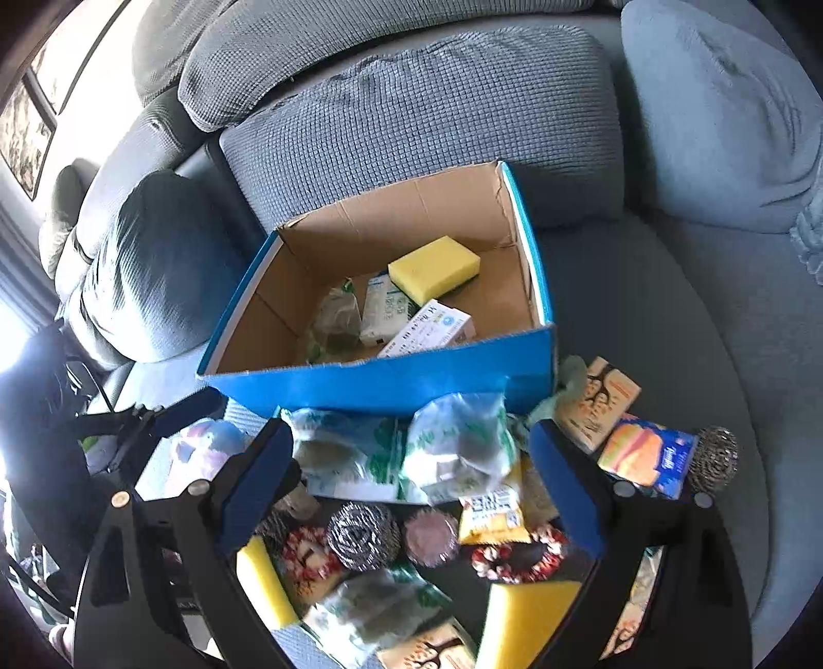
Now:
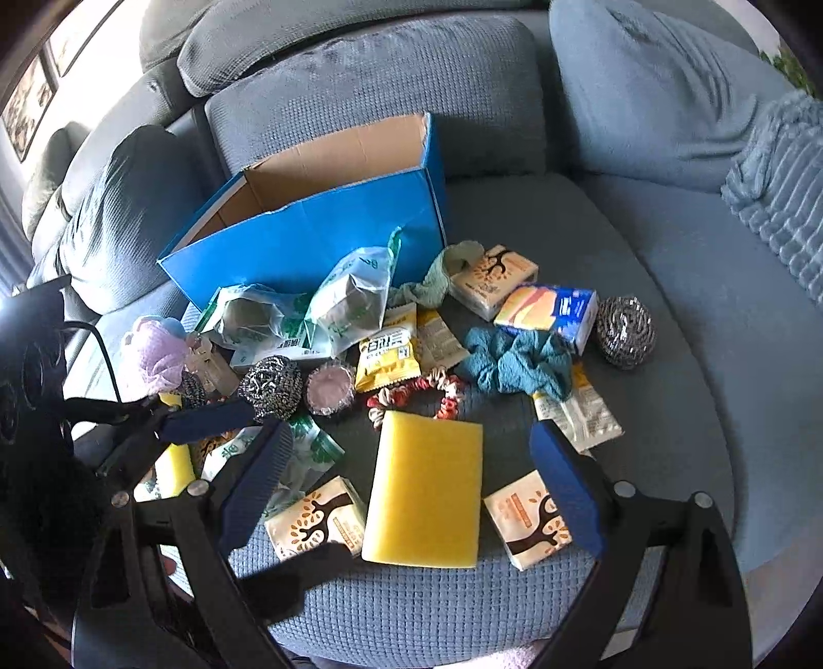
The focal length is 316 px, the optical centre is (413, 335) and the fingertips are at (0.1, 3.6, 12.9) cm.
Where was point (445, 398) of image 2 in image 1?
[548, 552]
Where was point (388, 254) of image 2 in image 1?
[497, 423]
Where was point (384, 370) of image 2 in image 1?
[491, 532]
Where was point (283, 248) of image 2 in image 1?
[361, 391]
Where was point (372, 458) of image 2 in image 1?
[481, 606]
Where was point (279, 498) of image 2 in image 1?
[390, 639]
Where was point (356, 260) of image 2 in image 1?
[460, 425]
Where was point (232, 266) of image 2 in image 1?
[295, 392]
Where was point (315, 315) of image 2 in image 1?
[412, 476]
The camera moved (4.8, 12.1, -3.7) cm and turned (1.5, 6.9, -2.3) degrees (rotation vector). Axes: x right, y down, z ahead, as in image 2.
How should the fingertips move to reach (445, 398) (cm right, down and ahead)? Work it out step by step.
Match in image 1: (548, 552)
Lens distortion: too large to triangulate
Depth by eye ~ 21.2 cm
Right of the camera = (x - centre x) * depth / focal length = (445 - 413) * 21.2 / 316 = 2.1 cm
Down from the camera = (y - centre y) * depth / focal length = (398 - 335) * 21.2 / 316 = 4.2 cm
Offset = (right, down, depth) - fingertips = (2.1, 4.2, 21.2) - (0.1, 3.6, 12.9) = (2.0, 0.6, 8.3) cm
Would closing now pinch that exact spot? no
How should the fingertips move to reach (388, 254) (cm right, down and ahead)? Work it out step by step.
Match in image 1: (497, 423)
Lens distortion: small
With the camera's turn undone = (497, 423) rotated by (-1.5, -6.9, 2.3) degrees = (454, 432)
Disparity in y = 432 - 254 = 178 px
Pixels from centre = 432 - 335 = 97 px
Depth = (focal length * move down - pixels from centre * move ahead) / disparity = (316 * 12.1 - 97 * (-3.7)) / 178 = (3823.6 - (-358.9)) / 178 = 4182.5 / 178 = 23.5 cm
Right of the camera ~ -1.9 cm
Down from the camera ~ -6.2 cm
Offset = (right, down, depth) - fingertips = (-1.9, -6.2, 23.5) - (0.1, 3.6, 12.9) = (-2.0, -9.8, 10.6) cm
Would closing now pinch that exact spot? no
